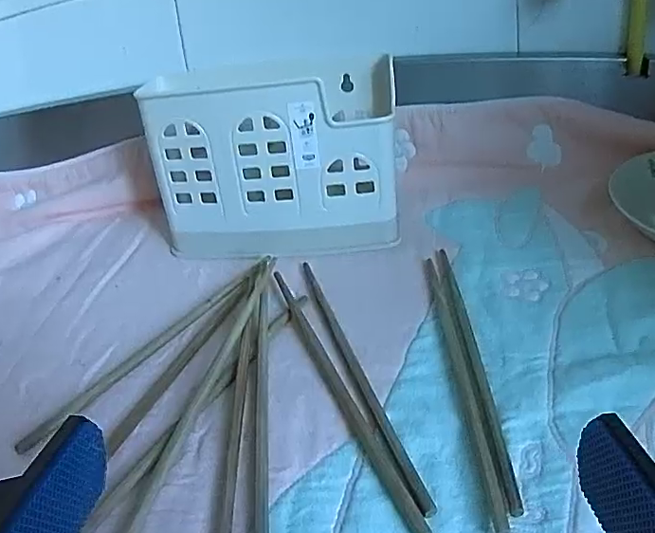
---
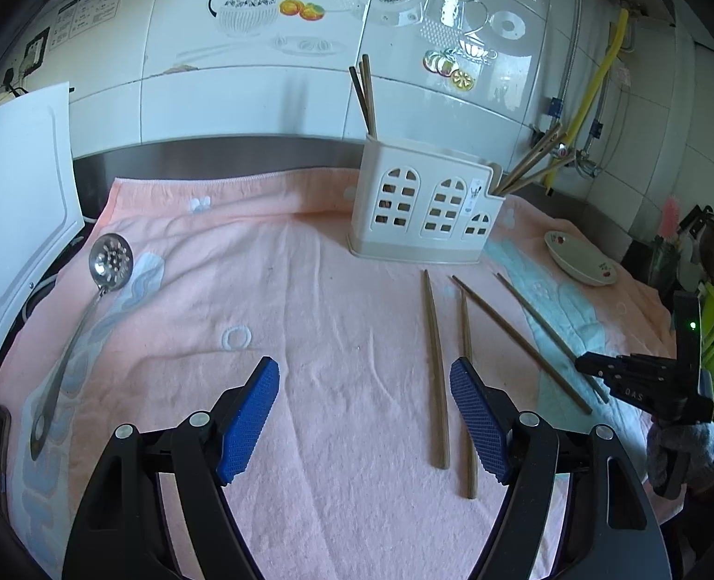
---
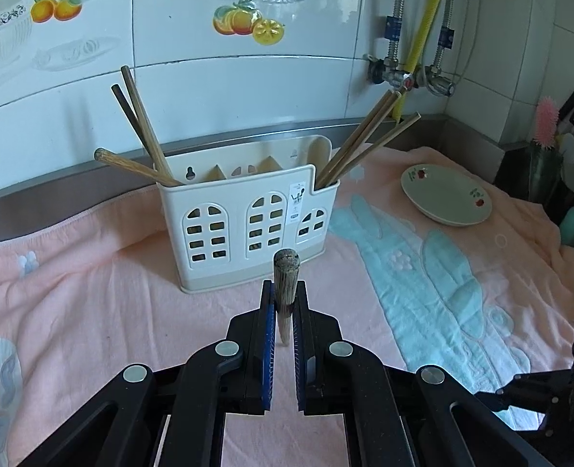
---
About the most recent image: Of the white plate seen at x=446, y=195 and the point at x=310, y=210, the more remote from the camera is the white plate seen at x=446, y=195.
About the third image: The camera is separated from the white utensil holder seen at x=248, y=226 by 30 centimetres.
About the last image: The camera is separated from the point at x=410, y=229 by 45 centimetres.
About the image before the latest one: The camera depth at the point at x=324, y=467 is 16 centimetres.
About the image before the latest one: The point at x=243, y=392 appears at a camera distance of 9 centimetres.
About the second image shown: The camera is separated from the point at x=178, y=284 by 25 centimetres.
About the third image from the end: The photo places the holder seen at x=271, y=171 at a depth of 43 centimetres.
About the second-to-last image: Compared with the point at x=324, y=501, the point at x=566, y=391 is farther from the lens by 9 centimetres.
